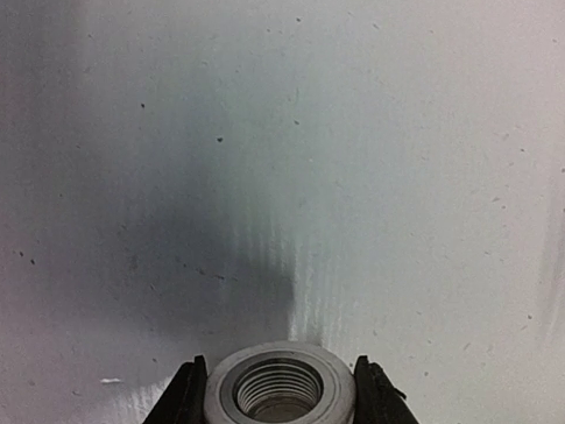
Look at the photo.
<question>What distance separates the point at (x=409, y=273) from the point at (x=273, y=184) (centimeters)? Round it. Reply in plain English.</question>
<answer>Roughly 7 centimeters.</answer>
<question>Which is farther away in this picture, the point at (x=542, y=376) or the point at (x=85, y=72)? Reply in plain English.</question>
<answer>The point at (x=542, y=376), I'd say.</answer>
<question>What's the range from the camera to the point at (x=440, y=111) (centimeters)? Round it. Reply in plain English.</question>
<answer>It's roughly 14 centimeters from the lens.</answer>
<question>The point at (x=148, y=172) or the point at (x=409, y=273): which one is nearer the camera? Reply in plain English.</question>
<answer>It's the point at (x=148, y=172).</answer>
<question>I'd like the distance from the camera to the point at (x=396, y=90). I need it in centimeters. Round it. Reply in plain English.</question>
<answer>Maybe 13 centimeters.</answer>
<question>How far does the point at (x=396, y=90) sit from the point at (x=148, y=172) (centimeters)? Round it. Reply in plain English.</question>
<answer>I get 9 centimeters.</answer>
